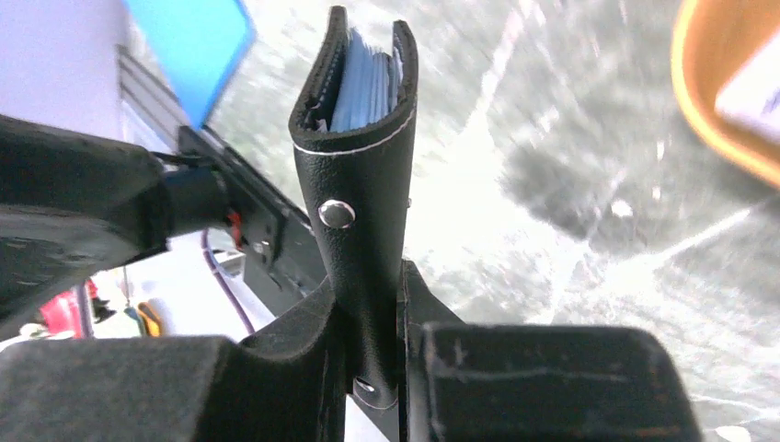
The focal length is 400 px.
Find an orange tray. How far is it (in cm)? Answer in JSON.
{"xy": [724, 28], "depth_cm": 13.2}
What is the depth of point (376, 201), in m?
0.08
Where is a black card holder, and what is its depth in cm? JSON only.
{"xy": [353, 165], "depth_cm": 7.3}
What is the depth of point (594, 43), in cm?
17.1
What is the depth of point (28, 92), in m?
0.49
